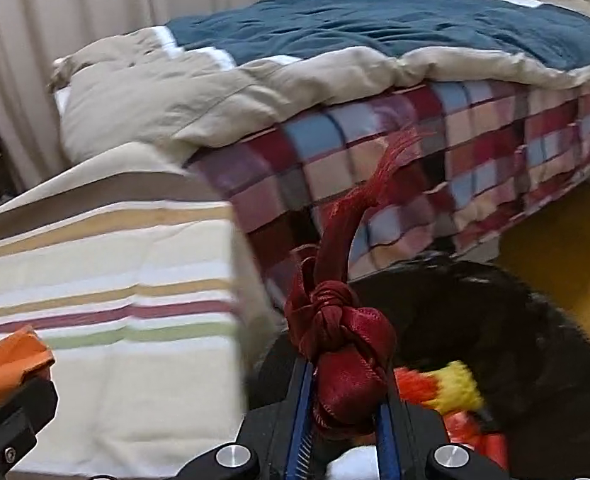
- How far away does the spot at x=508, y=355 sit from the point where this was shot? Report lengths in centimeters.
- 35.2 cm
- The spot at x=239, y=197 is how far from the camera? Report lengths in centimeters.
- 51.2 cm
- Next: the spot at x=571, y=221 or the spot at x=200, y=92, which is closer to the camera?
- the spot at x=200, y=92
